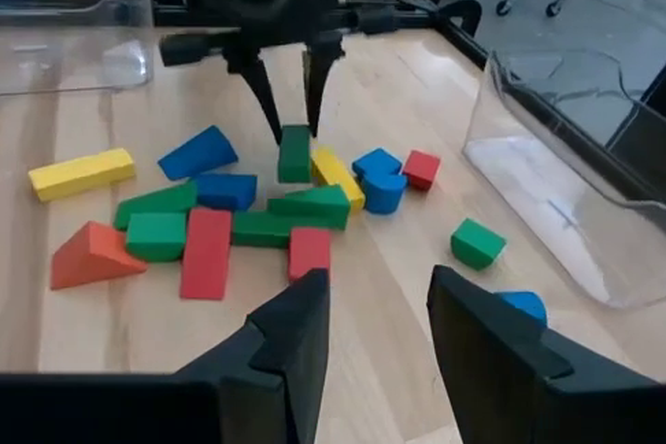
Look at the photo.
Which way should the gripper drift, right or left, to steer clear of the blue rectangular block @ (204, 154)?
right

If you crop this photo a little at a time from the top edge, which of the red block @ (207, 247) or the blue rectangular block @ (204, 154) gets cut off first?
the blue rectangular block

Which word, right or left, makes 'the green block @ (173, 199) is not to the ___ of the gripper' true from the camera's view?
right

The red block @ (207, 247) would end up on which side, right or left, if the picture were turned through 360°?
left

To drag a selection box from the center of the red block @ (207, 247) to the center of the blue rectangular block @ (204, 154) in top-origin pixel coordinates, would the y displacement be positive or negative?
negative

